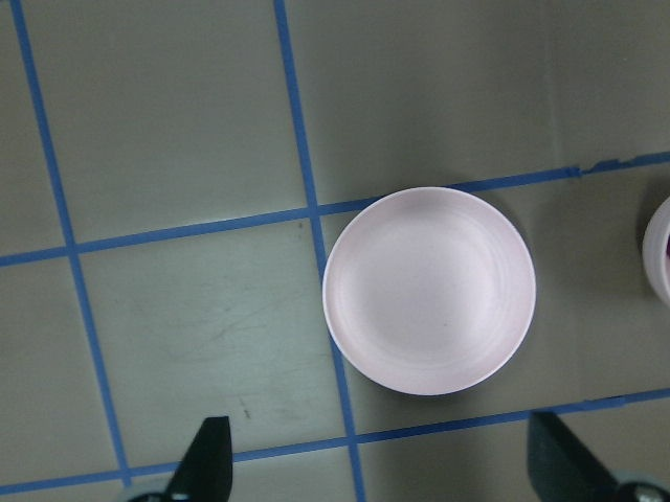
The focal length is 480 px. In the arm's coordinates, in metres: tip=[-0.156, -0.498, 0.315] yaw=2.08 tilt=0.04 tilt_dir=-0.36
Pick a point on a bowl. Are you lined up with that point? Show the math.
Bowl: at (654, 269)
Spot straight below the gripper: (359, 269)
Error right in the picture: about 0.286 m
Error up in the picture: about -0.001 m
Picture right, in the arm's axes = (cos(yaw), sin(yaw)) = (cos(2.08), sin(2.08)) = (-0.487, 0.873)
Picture up, in the arm's axes = (-sin(yaw), cos(yaw)) = (-0.873, -0.487)
Move = error right * picture right + error up * picture up = 0.286 * (-0.487, 0.873) + (-0.001) * (-0.873, -0.487) = (-0.138, 0.250) m
Target = tip + move = (-0.156, -0.498) + (-0.138, 0.250) = (-0.294, -0.248) m
Distance to move = sqrt((-0.138)^2 + 0.250^2) = 0.286 m
Lined up (within 0.02 m)? 0.286 >= 0.02, so no
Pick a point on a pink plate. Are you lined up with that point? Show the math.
Pink plate: at (429, 281)
Spot straight below the gripper: (359, 269)
Error right in the picture: about 0.069 m
Error up in the picture: about -0.013 m
Picture right, in the arm's axes = (cos(yaw), sin(yaw)) = (cos(2.08), sin(2.08)) = (-0.487, 0.873)
Picture up, in the arm's axes = (-sin(yaw), cos(yaw)) = (-0.873, -0.487)
Move = error right * picture right + error up * picture up = 0.069 * (-0.487, 0.873) + (-0.013) * (-0.873, -0.487) = (-0.022, 0.067) m
Target = tip + move = (-0.156, -0.498) + (-0.022, 0.067) = (-0.178, -0.431) m
Distance to move = sqrt((-0.022)^2 + 0.067^2) = 0.071 m
Lined up (within 0.02 m)? 0.071 >= 0.02, so no
